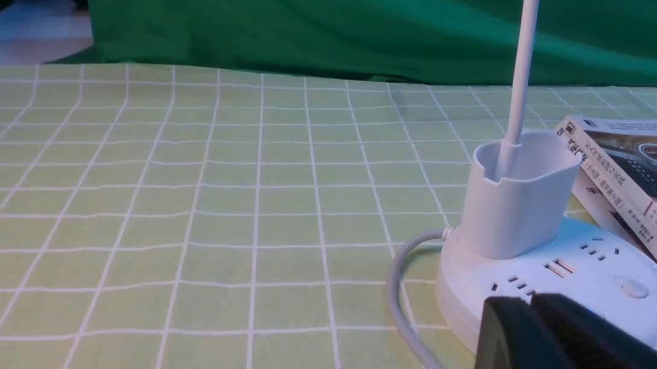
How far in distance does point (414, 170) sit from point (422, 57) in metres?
0.208

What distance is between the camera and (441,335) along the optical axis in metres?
0.319

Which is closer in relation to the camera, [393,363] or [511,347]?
[511,347]

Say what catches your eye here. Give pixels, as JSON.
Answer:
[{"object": "white cord", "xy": [396, 282]}]

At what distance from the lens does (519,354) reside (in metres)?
0.093

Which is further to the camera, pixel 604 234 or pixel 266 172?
pixel 266 172

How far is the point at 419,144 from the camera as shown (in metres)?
0.520

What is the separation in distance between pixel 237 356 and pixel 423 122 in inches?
13.46

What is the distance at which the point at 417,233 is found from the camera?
1.331ft

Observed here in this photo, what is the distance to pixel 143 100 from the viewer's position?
0.585 meters

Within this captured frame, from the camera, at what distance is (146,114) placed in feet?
1.832

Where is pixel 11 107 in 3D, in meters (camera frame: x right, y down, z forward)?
(-0.328, -0.080, 0.563)

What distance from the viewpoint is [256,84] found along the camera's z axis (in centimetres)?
63.2

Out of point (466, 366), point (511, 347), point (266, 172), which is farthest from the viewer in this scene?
point (266, 172)

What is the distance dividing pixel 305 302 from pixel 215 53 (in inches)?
15.51

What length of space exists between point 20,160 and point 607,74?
632 mm

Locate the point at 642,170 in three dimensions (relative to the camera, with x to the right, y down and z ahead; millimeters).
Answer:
(230, -10, 404)

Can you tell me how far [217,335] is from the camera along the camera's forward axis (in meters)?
0.313
